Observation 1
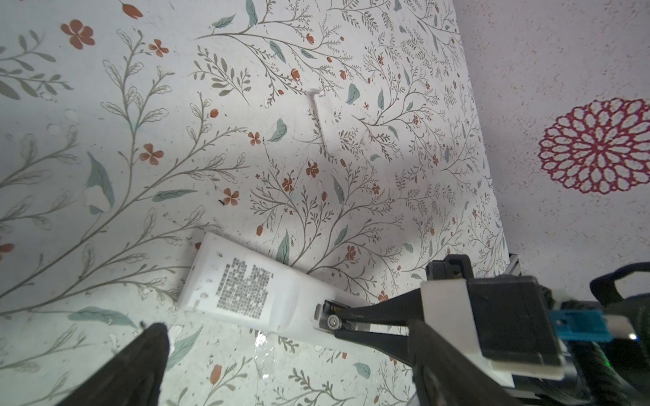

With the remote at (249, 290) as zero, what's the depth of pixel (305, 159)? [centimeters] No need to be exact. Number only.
7
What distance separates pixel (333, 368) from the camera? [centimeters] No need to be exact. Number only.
25
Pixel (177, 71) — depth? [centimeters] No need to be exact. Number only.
17
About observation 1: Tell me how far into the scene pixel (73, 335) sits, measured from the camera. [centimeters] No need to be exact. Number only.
12
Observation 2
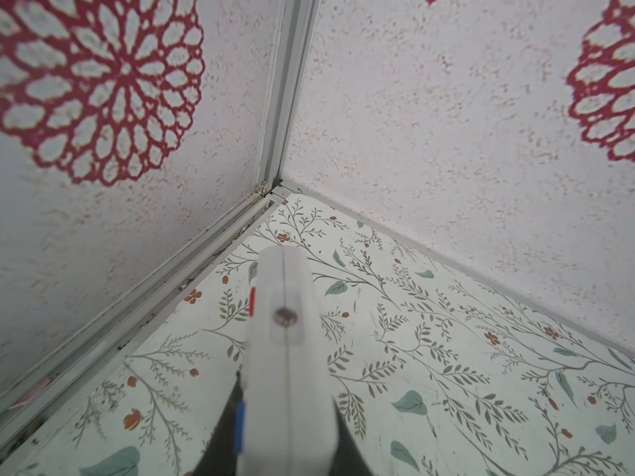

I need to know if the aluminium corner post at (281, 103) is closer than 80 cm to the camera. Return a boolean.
true
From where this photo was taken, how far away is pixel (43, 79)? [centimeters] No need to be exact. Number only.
14
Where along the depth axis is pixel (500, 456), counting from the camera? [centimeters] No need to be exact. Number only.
24
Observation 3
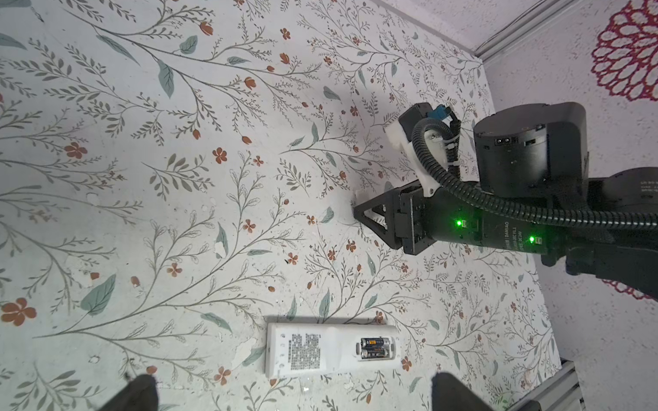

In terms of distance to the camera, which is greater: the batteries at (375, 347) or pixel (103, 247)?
batteries at (375, 347)
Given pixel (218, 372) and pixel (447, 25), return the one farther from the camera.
pixel (447, 25)
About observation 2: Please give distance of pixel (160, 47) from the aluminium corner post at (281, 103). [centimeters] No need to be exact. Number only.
21
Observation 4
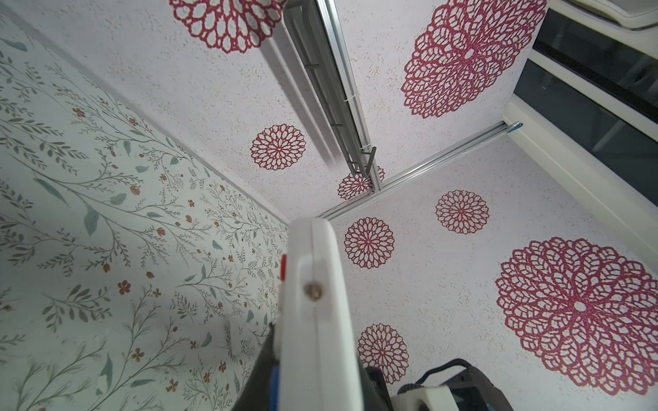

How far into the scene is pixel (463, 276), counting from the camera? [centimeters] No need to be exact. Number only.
79
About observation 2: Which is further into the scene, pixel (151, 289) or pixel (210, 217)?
pixel (210, 217)
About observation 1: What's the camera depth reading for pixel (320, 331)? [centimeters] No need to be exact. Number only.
22
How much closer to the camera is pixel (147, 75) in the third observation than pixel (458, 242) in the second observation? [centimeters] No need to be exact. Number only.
14
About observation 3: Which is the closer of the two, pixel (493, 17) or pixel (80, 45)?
pixel (80, 45)
